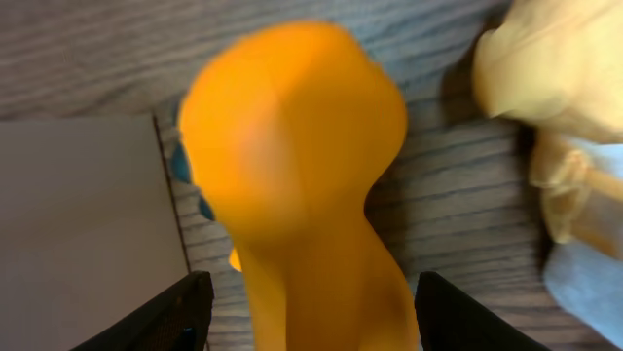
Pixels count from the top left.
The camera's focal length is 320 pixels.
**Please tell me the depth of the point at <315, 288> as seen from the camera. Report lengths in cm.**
Depth: 8.2 cm.

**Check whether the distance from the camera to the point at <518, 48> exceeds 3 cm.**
yes

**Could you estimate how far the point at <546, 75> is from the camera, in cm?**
Looks like 7.7 cm.

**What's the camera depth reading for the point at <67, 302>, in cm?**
Its depth is about 9.3 cm.

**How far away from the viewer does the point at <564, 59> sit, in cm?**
I'd estimate 7.5 cm.

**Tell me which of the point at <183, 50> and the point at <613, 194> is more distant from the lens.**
The farther one is the point at <183, 50>.

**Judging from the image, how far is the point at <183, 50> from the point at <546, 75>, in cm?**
Around 13.2 cm.

